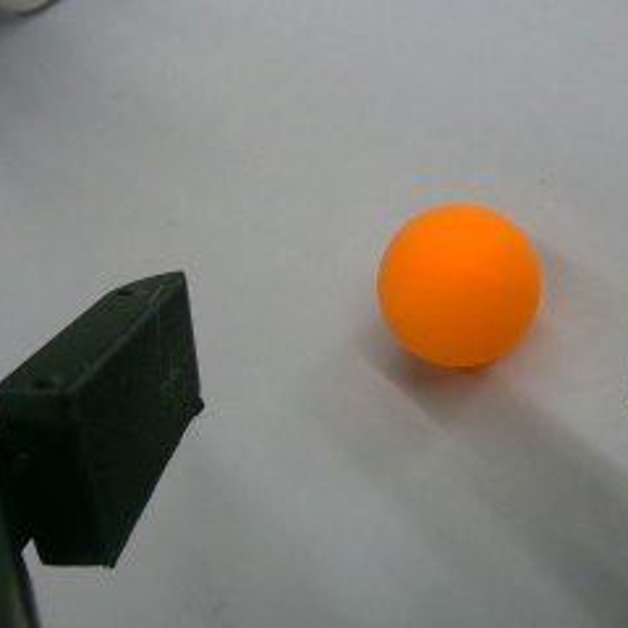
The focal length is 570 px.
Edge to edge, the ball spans 0.038 meters.
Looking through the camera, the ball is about 0.127 meters away.
